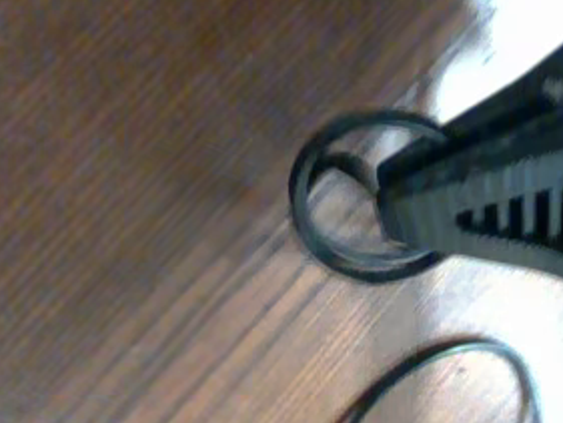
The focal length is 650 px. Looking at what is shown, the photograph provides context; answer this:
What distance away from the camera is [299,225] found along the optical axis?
0.165 metres

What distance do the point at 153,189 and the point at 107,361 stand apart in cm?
4.0

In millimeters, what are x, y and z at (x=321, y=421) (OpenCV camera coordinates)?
(12, 62, 188)

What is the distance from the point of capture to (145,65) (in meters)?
0.135

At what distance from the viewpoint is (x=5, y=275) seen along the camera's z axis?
5.27 inches

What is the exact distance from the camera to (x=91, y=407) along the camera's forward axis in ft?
0.494

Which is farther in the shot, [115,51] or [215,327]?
[215,327]

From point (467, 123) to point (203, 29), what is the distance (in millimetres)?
58

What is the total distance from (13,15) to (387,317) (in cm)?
12.2

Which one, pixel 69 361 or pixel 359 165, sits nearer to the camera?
pixel 69 361

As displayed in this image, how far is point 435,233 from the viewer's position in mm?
127

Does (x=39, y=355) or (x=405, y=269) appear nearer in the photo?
(x=39, y=355)

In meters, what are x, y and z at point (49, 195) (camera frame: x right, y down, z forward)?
(-0.044, -0.003, 0.134)

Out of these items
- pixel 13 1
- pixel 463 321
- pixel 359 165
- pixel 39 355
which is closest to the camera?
pixel 13 1

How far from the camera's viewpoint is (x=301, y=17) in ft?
0.489

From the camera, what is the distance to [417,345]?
0.201 m

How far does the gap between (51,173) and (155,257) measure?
0.028 m

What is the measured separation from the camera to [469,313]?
20.9 cm

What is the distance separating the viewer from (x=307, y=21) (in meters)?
0.150

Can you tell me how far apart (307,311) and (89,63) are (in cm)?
8.2

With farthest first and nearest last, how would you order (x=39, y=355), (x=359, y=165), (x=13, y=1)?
(x=359, y=165) > (x=39, y=355) > (x=13, y=1)

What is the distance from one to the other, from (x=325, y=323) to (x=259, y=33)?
0.258ft

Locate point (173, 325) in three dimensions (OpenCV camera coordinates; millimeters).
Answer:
(-24, 27, 155)
